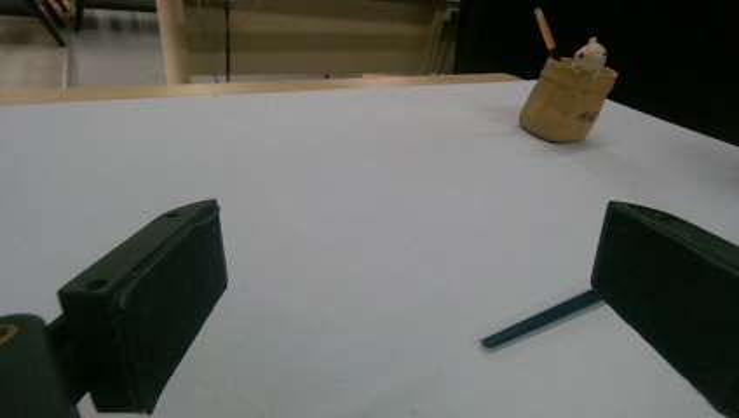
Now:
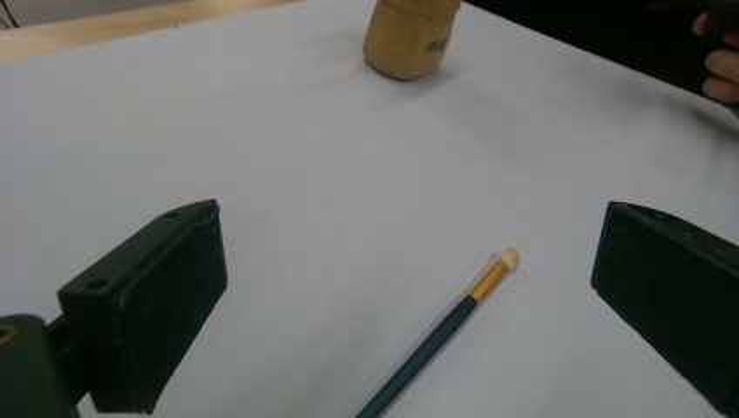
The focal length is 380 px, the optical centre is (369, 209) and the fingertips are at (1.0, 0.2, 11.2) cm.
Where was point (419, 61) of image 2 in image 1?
[570, 127]
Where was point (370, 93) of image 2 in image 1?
[518, 147]
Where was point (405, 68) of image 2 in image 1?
[556, 132]
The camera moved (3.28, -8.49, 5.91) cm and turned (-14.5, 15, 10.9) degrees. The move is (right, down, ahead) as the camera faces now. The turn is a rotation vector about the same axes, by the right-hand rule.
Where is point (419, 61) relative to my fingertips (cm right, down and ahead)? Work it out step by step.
Same point in image 1: (570, 127)
Lens distortion: small
Corrected for the turn = (570, 127) rotated by (14.5, -15, -10.9) degrees = (442, 3)
Parallax in y = 3 - 61 = -58 px
Pixels from centre = 3 - 209 = -206 px
Depth = (focal length × move down - pixels from centre × move ahead) / parallax = (380 × (-8.49) - (-206) × 5.91) / (-58) = (-3226.2 - (-1217.46)) / (-58) = -2008.74 / (-58) = 34.6 cm
Right of the camera = (x - centre x) × depth / focal length = (419 - 369) × 34.6 / 380 = 4.6 cm
Down from the camera = (y - centre y) × depth / focal length = (61 - 209) × 34.6 / 380 = -13.5 cm
From the fingertips = (right, down, depth) - fingertips = (4.6, -13.5, 34.6) - (1.0, 0.2, 11.2) = (3.6, -13.7, 23.4) cm
Between the fingers? no
